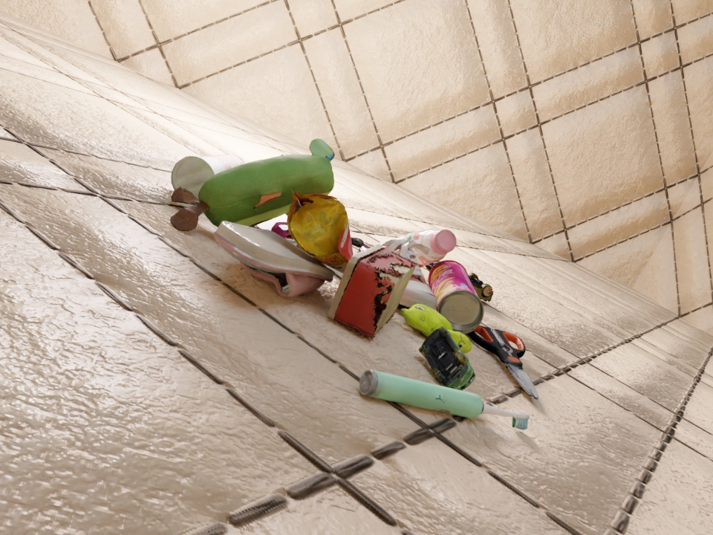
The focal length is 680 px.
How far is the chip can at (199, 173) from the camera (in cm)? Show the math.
Edges: (173, 189), (243, 161)
Real size parallel to the image plane ≈ 12.8 cm
Size in the image = √((243 − 173)² + (189 − 161)²) = 75 px
Distance = focal length × real size ÷ size in the image = 680 × 12.8 ÷ 75 = 116.1 cm
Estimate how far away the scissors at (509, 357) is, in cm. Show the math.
Edges: (469, 332), (538, 399)
Real size parallel to the image plane ≈ 13.7 cm
Size in the image = √((538 − 469)² + (399 − 332)²) = 96 px
Distance = focal length × real size ÷ size in the image = 680 × 13.7 ÷ 96 = 97.0 cm
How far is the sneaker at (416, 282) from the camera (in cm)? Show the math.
Edges: (351, 238), (435, 307)
Real size parallel to the image plane ≈ 17.3 cm
Size in the image = √((435 − 351)² + (307 − 238)²) = 109 px
Distance = focal length × real size ÷ size in the image = 680 × 17.3 ÷ 109 = 107.9 cm
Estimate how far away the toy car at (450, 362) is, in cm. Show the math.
Edges: (428, 335), (466, 388)
Real size parallel to the image plane ≈ 7.6 cm
Size in the image = √((466 − 428)² + (388 − 335)²) = 65 px
Distance = focal length × real size ÷ size in the image = 680 × 7.6 ÷ 65 = 79.5 cm
